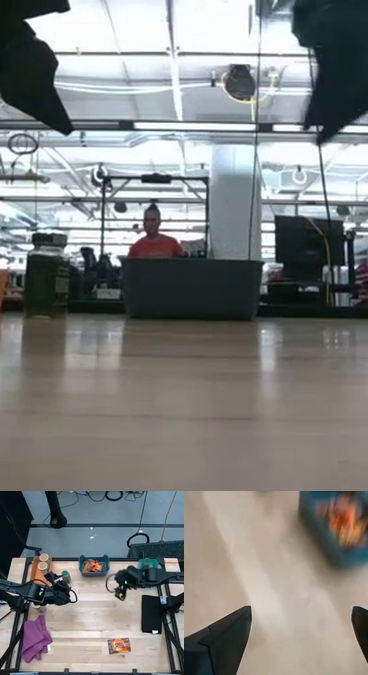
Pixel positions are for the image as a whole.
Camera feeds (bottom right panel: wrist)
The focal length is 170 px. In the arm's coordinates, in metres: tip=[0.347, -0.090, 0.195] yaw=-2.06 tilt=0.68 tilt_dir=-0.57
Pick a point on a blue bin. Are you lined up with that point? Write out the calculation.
Blue bin: pixel (352, 521)
Going straight down, the gripper lands at: (284, 628)
Gap right in the image: about 0.134 m
Gap up in the image: about 0.208 m
Image right, in the arm's axes = (cos(yaw), sin(yaw)) = (cos(-2.06), sin(-2.06)) = (-0.470, -0.883)
Image up, in the arm's axes = (-sin(yaw), cos(yaw)) = (0.883, -0.470)
Move = gap right * image right + gap up * image up = 0.134 * (-0.470, -0.883) + 0.208 * (0.883, -0.470) = (0.121, -0.216) m
Target = tip + move = (0.347, -0.090) + (0.121, -0.216) = (0.468, -0.306) m
Length of the move = sqrt(0.121^2 + (-0.216)^2) = 0.248 m
Lined up (within 0.02 m)? 0.248 >= 0.02, so no
